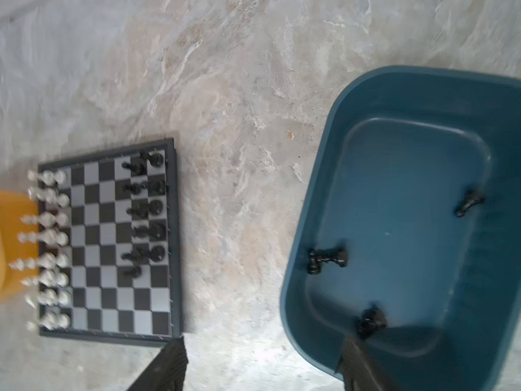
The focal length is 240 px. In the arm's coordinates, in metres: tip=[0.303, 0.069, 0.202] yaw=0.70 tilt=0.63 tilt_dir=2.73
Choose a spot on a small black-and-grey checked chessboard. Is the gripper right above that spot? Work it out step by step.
Small black-and-grey checked chessboard: at (122, 309)
Where the gripper would land: (311, 276)
Error right in the image ~ -0.248 m
Error up in the image ~ -0.046 m
Image right, in the arm's axes = (cos(yaw), sin(yaw)) = (cos(0.70), sin(0.70)) = (0.765, 0.644)
Image up, in the arm's axes = (-sin(yaw), cos(yaw)) = (-0.644, 0.765)
Move = error right * image right + error up * image up = -0.248 * (0.765, 0.644) + (-0.046) * (-0.644, 0.765) = (-0.160, -0.195) m
Target = tip + move = (0.303, 0.069) + (-0.160, -0.195) = (0.143, -0.126) m
Length of the move = sqrt((-0.160)**2 + (-0.195)**2) = 0.252 m
Lined up (within 0.02 m)? 0.252 >= 0.02, so no
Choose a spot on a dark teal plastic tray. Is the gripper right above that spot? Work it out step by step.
Dark teal plastic tray: at (426, 134)
Where the gripper would land: (311, 276)
Error right in the image ~ 0.121 m
Error up in the image ~ 0.137 m
Image right, in the arm's axes = (cos(yaw), sin(yaw)) = (cos(0.70), sin(0.70)) = (0.765, 0.644)
Image up, in the arm's axes = (-sin(yaw), cos(yaw)) = (-0.644, 0.765)
Move = error right * image right + error up * image up = 0.121 * (0.765, 0.644) + 0.137 * (-0.644, 0.765) = (0.004, 0.183) m
Target = tip + move = (0.303, 0.069) + (0.004, 0.183) = (0.307, 0.252) m
Length of the move = sqrt(0.004**2 + 0.183**2) = 0.183 m
Lined up (within 0.02 m)? 0.183 >= 0.02, so no
